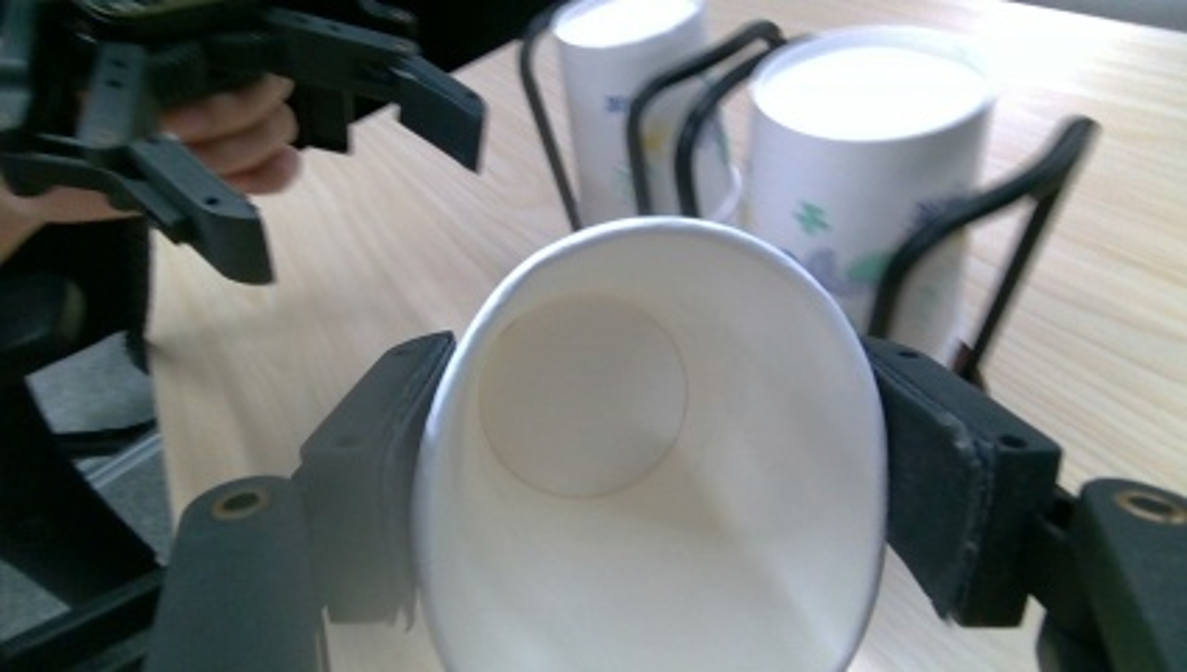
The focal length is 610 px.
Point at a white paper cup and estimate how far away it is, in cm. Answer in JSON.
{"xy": [648, 516], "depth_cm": 11.4}
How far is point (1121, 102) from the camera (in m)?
0.327
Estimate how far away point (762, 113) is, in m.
0.143
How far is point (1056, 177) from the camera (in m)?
0.129
